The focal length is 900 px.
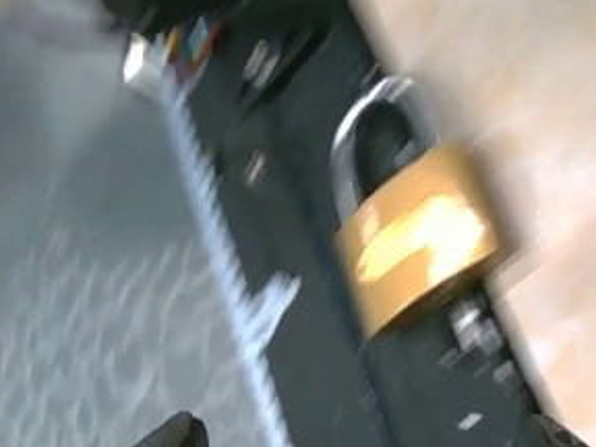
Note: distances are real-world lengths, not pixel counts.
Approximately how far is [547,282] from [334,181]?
0.393 ft

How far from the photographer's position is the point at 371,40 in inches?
15.90

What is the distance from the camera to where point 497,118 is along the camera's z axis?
0.342m

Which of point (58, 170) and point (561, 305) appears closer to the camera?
point (561, 305)

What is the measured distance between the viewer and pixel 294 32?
430mm

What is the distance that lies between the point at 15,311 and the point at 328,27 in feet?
1.019

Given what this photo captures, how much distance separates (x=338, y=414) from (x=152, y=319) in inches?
5.97

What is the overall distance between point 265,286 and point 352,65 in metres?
0.108

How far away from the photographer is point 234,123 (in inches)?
18.07

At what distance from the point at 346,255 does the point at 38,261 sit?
0.281m

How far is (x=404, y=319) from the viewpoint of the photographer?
1.138ft

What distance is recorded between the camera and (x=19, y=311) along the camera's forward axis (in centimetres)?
60.5

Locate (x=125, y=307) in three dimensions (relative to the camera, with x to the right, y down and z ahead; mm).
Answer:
(-95, 48, 512)

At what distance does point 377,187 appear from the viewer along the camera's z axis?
0.382 m

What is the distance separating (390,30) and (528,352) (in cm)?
15.9

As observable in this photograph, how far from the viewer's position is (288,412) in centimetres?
39.7

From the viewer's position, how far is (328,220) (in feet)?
1.309

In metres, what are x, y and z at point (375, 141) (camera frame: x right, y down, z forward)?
(0.034, -0.034, 0.389)

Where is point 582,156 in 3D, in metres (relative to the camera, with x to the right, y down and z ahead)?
(0.101, -0.024, 0.311)
